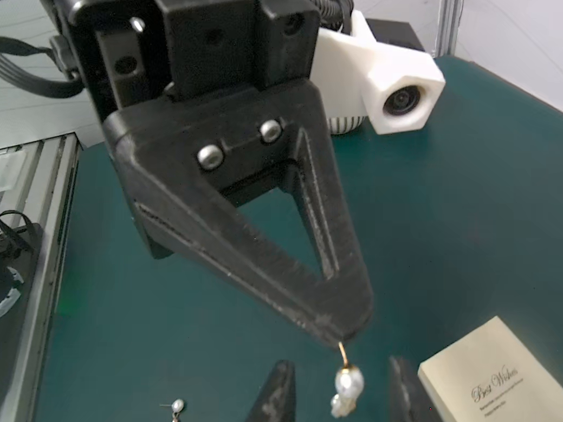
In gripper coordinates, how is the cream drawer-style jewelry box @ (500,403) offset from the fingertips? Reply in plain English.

Estimate: 118 millimeters right, 158 millimeters down and 100 millimeters forward.

